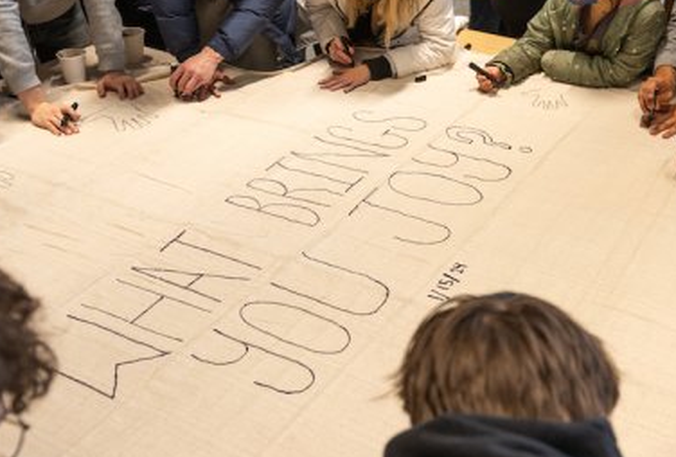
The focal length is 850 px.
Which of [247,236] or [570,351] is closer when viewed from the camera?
[570,351]

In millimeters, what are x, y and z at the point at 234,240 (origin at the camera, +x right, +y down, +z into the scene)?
(-207, 22, 1701)

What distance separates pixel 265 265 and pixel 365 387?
0.39 meters

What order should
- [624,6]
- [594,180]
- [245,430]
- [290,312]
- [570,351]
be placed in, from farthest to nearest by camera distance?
[624,6] → [594,180] → [290,312] → [245,430] → [570,351]

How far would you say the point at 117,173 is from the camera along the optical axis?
6.36 ft

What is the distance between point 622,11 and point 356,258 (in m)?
1.12

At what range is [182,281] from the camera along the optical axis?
1.59 m

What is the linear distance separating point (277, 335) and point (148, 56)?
1.46 meters

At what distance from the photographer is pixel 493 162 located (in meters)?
1.95

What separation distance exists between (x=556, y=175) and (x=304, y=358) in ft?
2.64

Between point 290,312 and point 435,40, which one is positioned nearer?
point 290,312

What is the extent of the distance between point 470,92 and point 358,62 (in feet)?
1.14

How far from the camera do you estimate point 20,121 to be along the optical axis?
219cm

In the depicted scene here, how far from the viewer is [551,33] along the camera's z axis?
2337 mm

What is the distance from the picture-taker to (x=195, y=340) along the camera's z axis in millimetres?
1442

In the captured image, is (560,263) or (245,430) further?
(560,263)

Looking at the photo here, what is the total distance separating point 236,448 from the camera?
123 cm

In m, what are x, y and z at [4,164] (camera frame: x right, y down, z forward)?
(-0.78, -0.15, 1.97)

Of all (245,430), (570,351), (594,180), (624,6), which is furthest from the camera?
(624,6)

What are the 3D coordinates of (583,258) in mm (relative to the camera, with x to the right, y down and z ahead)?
(463, 55, 1607)

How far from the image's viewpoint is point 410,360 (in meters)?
0.86

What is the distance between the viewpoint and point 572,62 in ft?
7.49

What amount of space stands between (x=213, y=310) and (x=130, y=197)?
1.52ft
